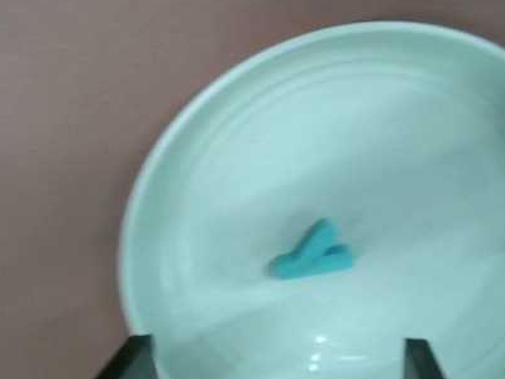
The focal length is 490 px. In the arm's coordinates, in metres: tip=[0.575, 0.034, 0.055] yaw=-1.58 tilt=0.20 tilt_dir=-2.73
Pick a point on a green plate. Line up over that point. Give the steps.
Green plate: at (453, 167)
Going straight down, the gripper lands at: (278, 279)
Offset right in the image ≈ 0.077 m
Offset up in the image ≈ 0.047 m
Image right, in the arm's axes = (cos(yaw), sin(yaw)) = (cos(-1.58), sin(-1.58)) = (-0.009, -1.000)
Image up, in the arm's axes = (-sin(yaw), cos(yaw)) = (1.000, -0.009)
Move = offset right × image right + offset up × image up = 0.077 × (-0.009, -1.000) + 0.047 × (1.000, -0.009) = (0.046, -0.077) m
Goal = tip + move = (0.575, 0.034) + (0.046, -0.077) = (0.621, -0.043) m
Distance to move = √(0.046² + (-0.077)²) = 0.090 m
Lined up before moving (within 0.02 m)? 0.090 ≥ 0.02, so no
